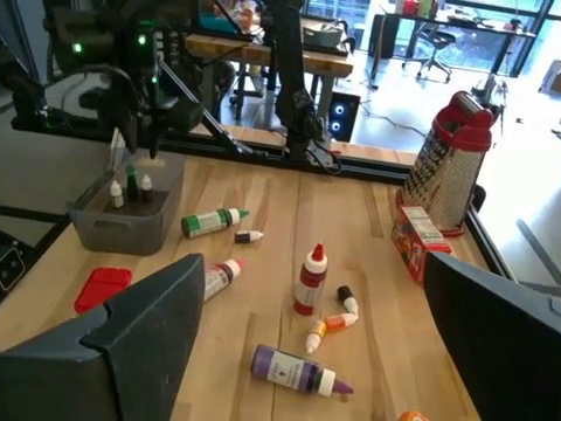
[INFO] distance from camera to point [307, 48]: 5.6 feet
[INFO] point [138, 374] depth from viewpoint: 0.2 feet
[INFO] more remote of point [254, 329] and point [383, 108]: point [383, 108]
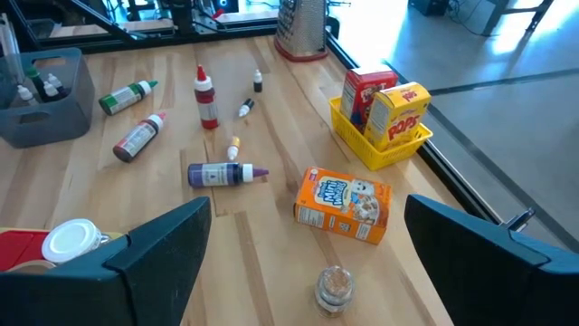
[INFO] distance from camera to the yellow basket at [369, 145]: 1.5 feet
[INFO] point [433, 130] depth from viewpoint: 6.2 feet
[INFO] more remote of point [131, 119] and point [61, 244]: point [131, 119]
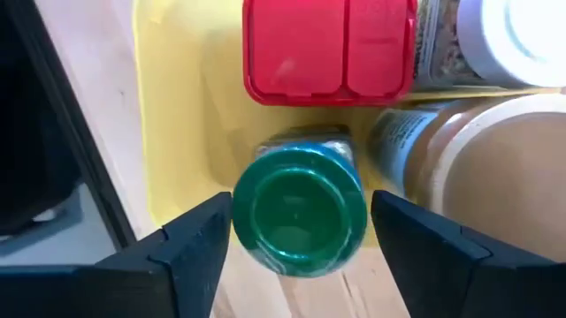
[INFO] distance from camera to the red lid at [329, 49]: 0.4 feet
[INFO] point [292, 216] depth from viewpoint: 0.3 feet
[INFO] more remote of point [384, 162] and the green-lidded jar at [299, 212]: point [384, 162]
